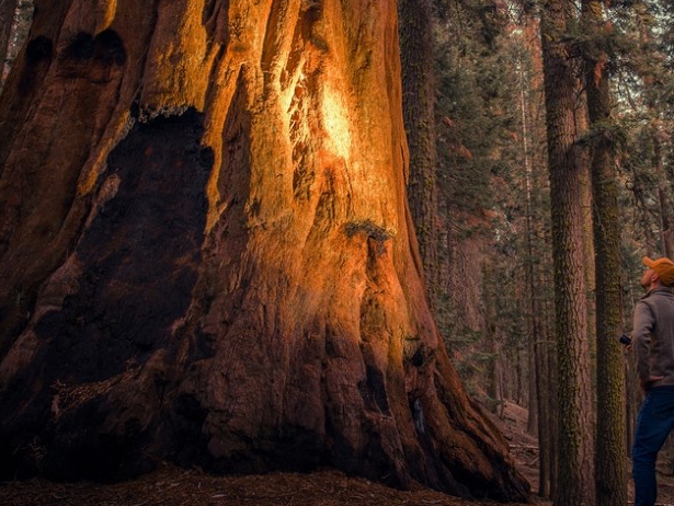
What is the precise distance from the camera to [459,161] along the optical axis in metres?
19.1

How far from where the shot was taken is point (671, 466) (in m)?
29.3

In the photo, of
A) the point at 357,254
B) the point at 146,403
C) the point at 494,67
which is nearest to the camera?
the point at 146,403

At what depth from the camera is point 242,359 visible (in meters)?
4.23

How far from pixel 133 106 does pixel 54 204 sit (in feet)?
3.57

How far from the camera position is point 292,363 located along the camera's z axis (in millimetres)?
4359

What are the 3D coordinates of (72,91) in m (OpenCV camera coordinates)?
(-2.47, -1.52, 5.45)

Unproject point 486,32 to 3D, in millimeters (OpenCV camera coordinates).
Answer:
(2992, -4432, 11518)

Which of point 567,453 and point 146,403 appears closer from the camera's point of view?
point 146,403

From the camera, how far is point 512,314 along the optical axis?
25715 millimetres

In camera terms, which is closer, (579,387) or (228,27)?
(228,27)

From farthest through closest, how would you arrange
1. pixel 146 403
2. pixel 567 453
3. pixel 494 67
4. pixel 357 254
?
pixel 494 67, pixel 567 453, pixel 357 254, pixel 146 403

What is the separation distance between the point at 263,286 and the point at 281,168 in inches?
41.7

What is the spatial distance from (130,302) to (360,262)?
1.85m

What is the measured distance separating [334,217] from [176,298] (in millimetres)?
1453

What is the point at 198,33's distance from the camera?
5.24 meters

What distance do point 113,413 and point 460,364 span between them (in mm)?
11476

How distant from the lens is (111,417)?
395 centimetres

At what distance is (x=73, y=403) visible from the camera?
4039 mm

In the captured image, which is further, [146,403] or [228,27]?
[228,27]

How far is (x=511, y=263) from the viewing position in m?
30.1

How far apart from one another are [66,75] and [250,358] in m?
3.35

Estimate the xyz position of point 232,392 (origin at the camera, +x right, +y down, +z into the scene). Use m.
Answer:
(-0.72, 0.96, 4.09)
